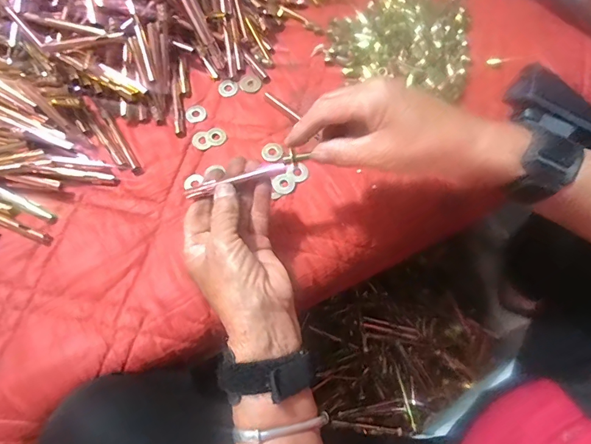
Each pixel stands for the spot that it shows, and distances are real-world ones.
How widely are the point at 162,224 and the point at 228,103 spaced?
0.502ft

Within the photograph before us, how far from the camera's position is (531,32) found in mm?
481

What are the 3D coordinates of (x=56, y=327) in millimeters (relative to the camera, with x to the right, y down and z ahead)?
(-212, 94, 370)

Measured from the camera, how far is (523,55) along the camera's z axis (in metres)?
0.47

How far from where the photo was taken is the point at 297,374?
0.989ft

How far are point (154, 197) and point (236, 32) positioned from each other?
21.0 cm

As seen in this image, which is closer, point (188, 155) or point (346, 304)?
point (188, 155)

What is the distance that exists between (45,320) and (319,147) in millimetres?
287

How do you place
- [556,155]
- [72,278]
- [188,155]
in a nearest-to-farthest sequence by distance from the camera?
1. [556,155]
2. [72,278]
3. [188,155]

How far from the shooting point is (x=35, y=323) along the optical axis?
0.37 meters

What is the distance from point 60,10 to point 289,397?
0.45 metres

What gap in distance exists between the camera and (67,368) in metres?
0.36

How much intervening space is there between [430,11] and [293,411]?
45.0cm

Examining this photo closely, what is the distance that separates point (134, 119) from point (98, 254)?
0.495ft

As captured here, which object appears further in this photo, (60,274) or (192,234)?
(60,274)

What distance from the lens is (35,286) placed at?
0.39 meters

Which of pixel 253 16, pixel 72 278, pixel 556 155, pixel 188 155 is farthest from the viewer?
pixel 253 16

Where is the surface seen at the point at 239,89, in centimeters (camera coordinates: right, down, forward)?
(-6.3, -14.7, 46.4)

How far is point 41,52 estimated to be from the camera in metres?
0.43

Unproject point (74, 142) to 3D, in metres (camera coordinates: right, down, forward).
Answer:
(-0.227, -0.082, 0.426)

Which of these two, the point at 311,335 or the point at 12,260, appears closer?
the point at 12,260

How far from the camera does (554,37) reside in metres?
0.48

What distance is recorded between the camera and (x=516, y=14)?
0.49 m
